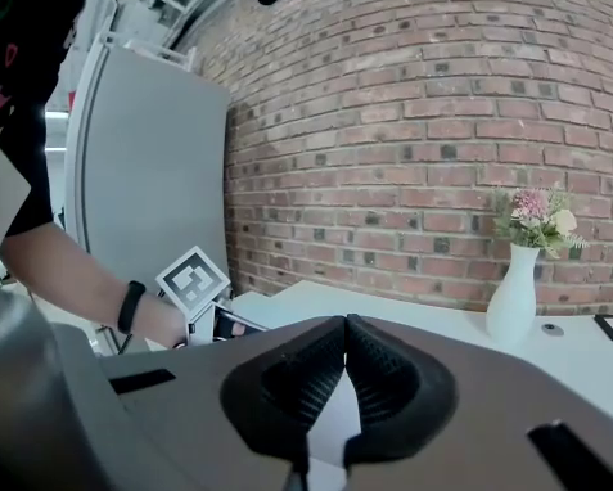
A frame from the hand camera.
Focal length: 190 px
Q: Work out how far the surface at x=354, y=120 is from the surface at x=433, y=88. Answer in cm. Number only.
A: 24.3
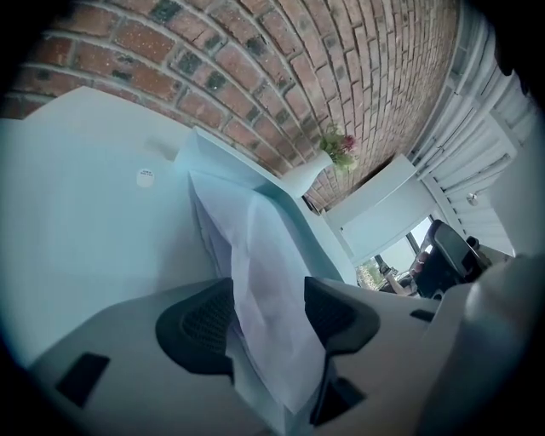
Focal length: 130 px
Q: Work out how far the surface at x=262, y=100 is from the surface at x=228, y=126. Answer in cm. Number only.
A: 10.9
